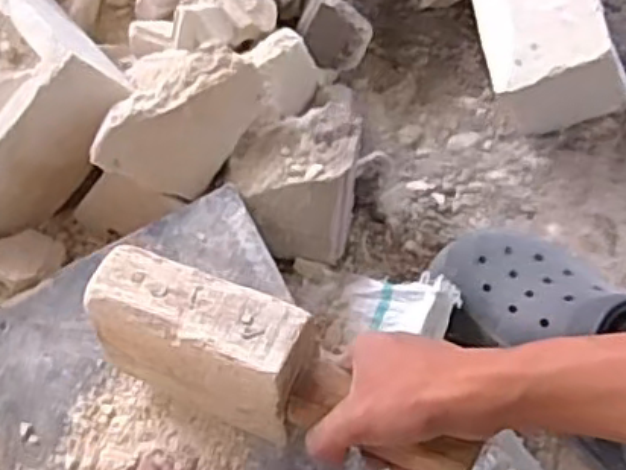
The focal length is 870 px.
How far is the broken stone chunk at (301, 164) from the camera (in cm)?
72.5
